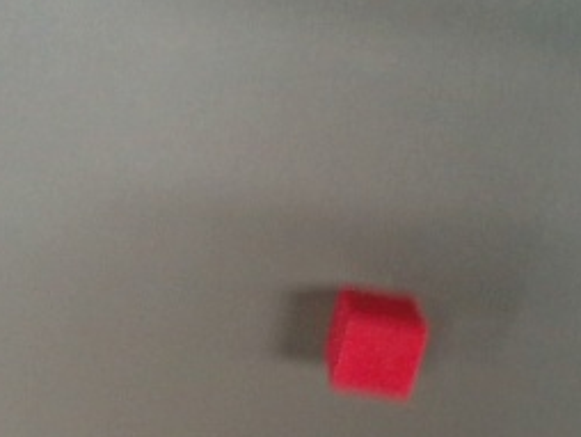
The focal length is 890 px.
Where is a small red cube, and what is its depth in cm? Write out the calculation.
Location: (380, 332)
Edge pixels: (368, 392), (384, 293)
Span in pixels = sqrt((384 - 368)**2 + (392 - 293)**2) = 100 px
Real span ~ 4.5 cm
Distance from the camera = focal length * real span / span in pixels = 890 * 4.5 / 100 = 40.0 cm
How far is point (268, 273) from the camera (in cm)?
39.0
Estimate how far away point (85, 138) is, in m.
0.36
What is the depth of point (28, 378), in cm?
40.6
